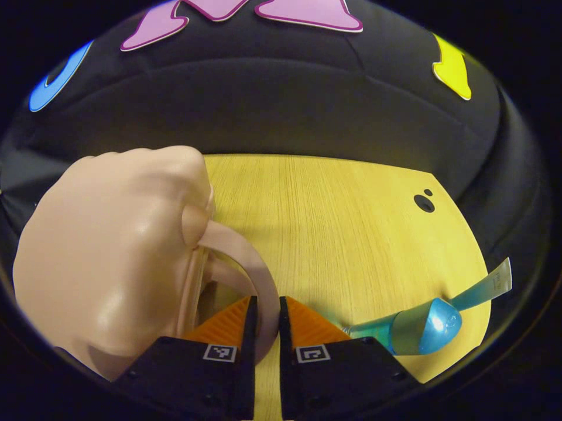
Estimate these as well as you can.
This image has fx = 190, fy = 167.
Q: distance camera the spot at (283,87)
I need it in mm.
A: 237
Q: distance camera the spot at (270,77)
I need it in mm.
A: 218
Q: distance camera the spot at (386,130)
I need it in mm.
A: 302
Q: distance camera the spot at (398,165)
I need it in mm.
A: 397
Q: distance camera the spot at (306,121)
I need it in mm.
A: 307
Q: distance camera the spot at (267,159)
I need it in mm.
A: 395
